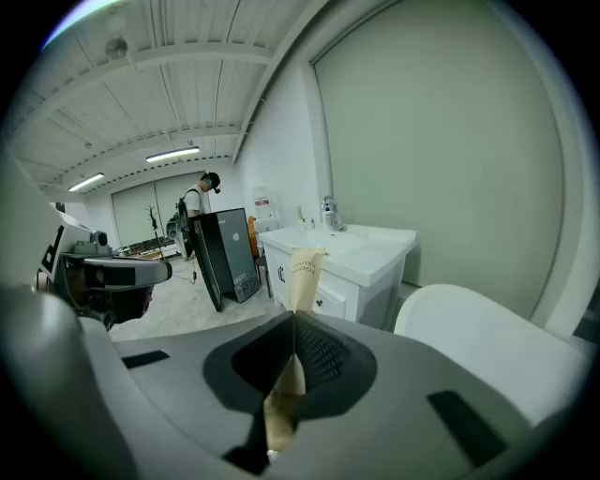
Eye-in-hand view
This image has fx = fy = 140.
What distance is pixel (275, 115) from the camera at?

~57.8 inches

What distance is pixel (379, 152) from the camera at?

~31.2 inches

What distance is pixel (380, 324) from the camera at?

~28.5 inches

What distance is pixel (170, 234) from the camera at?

~104.6 inches

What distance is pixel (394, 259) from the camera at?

~18.8 inches

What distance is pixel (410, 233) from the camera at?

~25.4 inches

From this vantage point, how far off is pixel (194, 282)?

~79.3 inches

